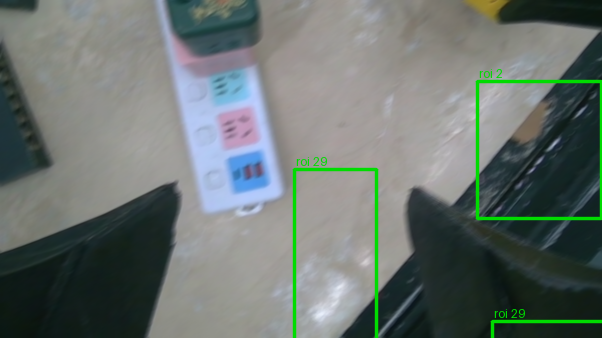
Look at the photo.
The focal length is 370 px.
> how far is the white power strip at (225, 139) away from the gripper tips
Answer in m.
0.213
